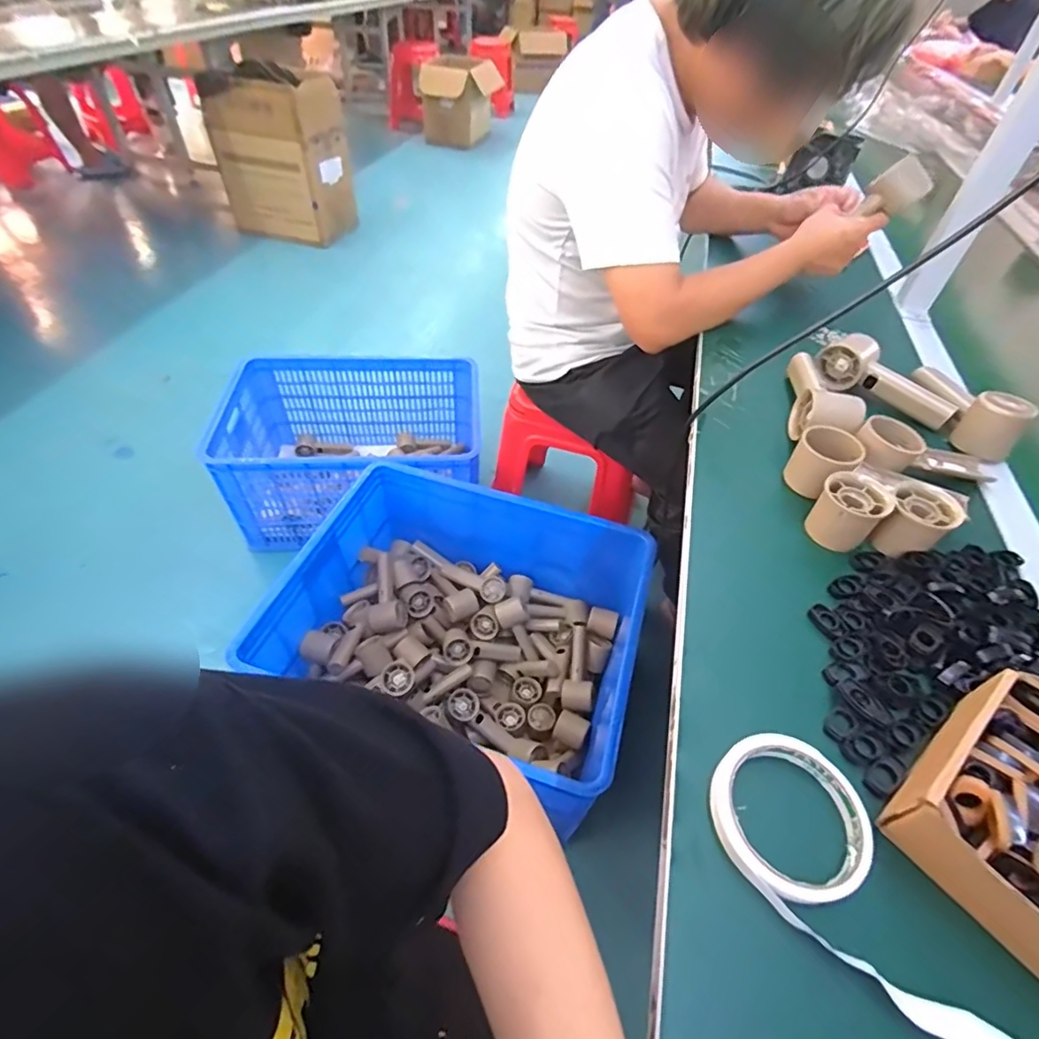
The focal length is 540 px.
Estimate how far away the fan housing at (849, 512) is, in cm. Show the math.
Endpoints: (869, 476), (830, 551)
Physical size ≈ 7.9 cm
Apparent size = √((869 - 830)² + (551 - 476)²) = 85 px
Depth = focal length × physical size / apparent size = 540 × 7.9 / 85 = 50.2 cm
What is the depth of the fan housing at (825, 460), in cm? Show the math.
Endpoints: (786, 486), (854, 435)
Physical size ≈ 8.5 cm
Apparent size = √((854 - 786)² + (486 - 435)²) = 85 px
Depth = focal length × physical size / apparent size = 540 × 8.5 / 85 = 54.0 cm
